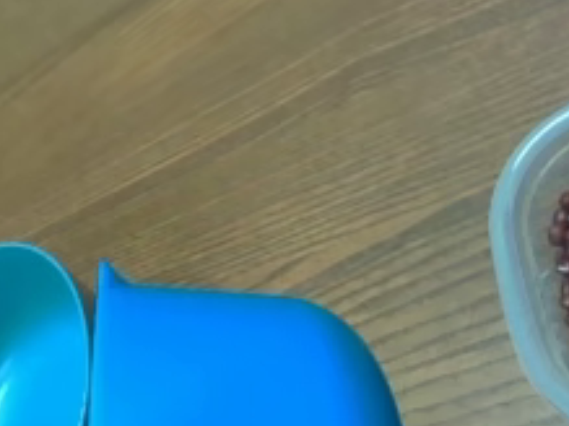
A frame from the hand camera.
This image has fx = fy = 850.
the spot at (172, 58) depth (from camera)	0.550 meters.
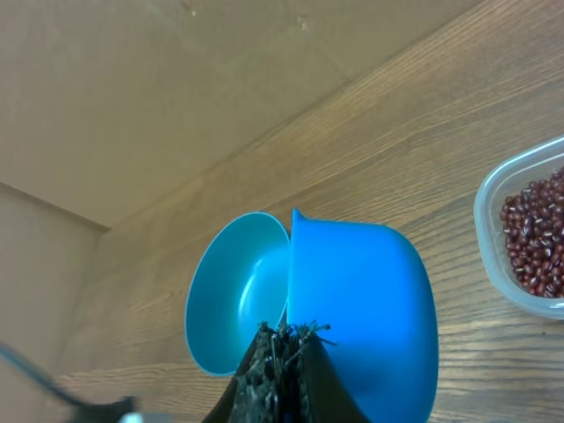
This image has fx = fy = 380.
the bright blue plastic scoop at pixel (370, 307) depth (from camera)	0.105 meters.
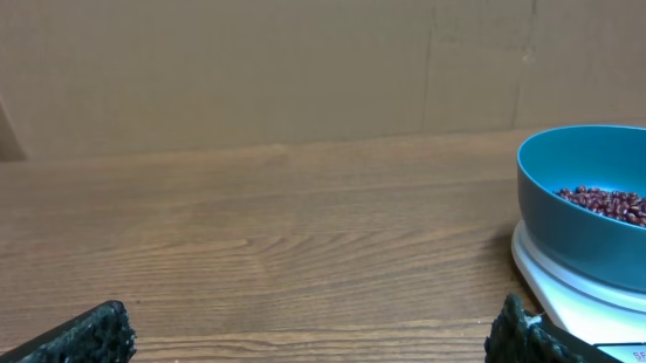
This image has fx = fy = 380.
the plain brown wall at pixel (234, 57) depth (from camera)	0.562 meters.
